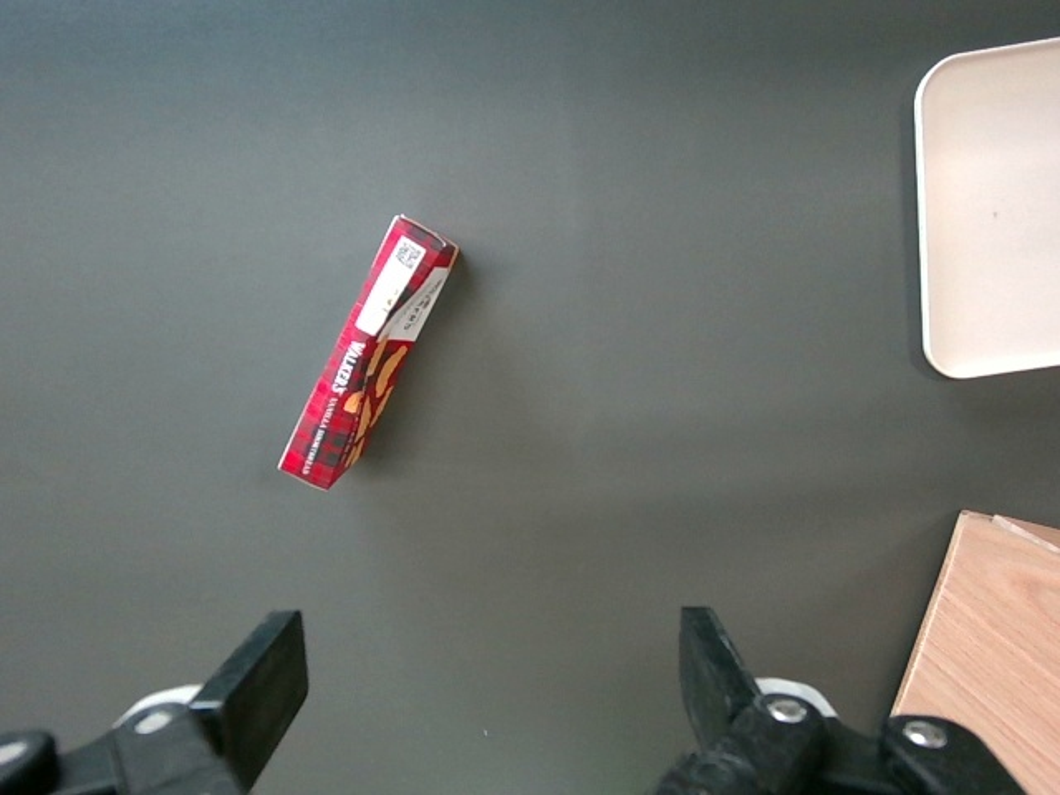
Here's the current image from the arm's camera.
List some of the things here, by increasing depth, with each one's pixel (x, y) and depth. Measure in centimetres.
1. red Walkers cookie box: [411, 265]; 44.7 cm
2. white plastic tray: [987, 121]; 53.0 cm

